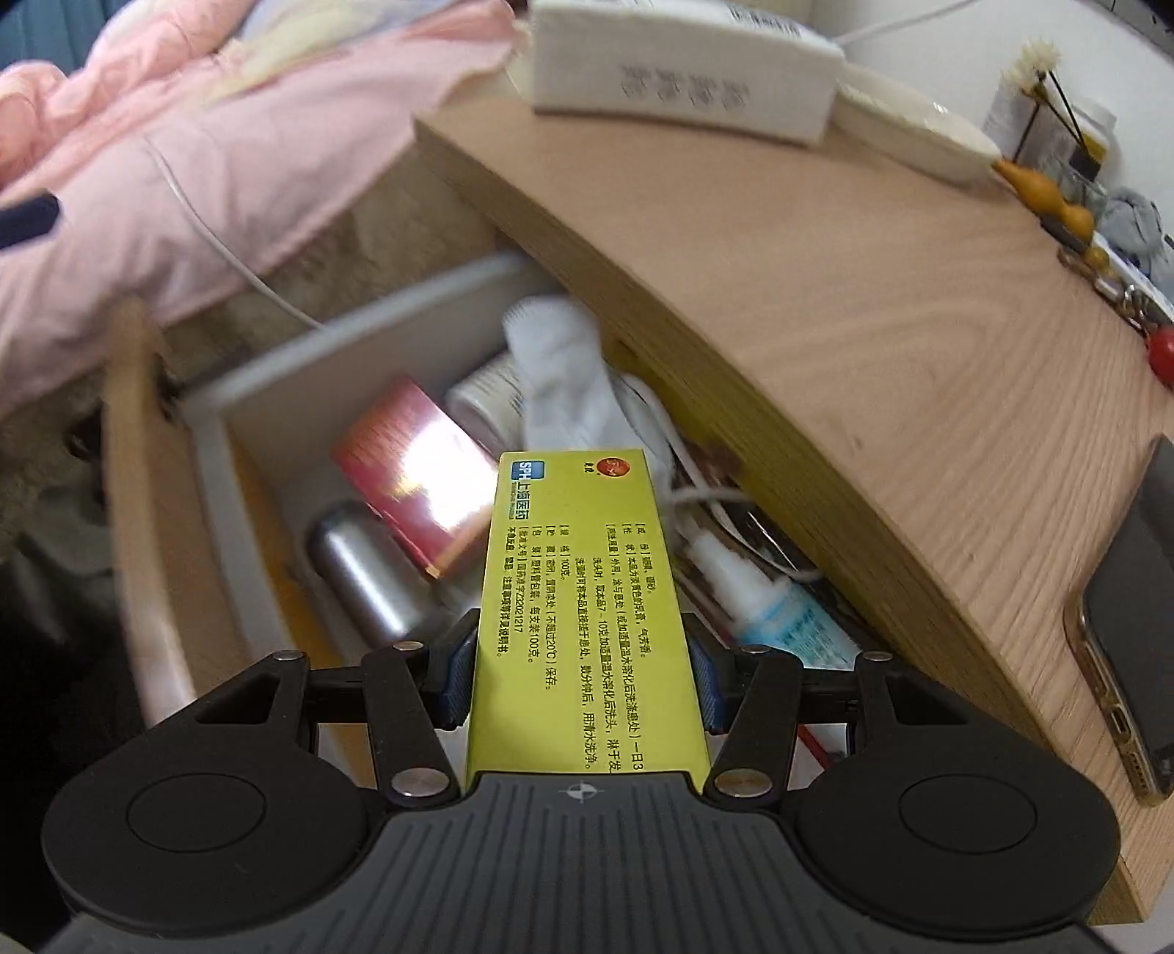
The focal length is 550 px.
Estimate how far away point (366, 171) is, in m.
0.284
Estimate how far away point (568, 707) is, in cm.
10.4
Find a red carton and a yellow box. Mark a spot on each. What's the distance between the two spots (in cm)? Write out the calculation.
Red carton: at (413, 483), depth ≈ 23.3 cm
Yellow box: at (580, 625), depth ≈ 12.0 cm
Gap in the image plane ≈ 8.0 cm
Depth gap = 23.3 − 12.0 = 11.3 cm
Straight-line distance = √(gap in the image plane² + depth gap²) = √(8.0² + 11.3²) = 13.8 cm
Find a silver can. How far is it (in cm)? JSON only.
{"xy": [363, 572], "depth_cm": 20.4}
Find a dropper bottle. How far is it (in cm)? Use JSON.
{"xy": [771, 600], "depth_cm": 21.6}
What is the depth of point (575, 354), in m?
0.234
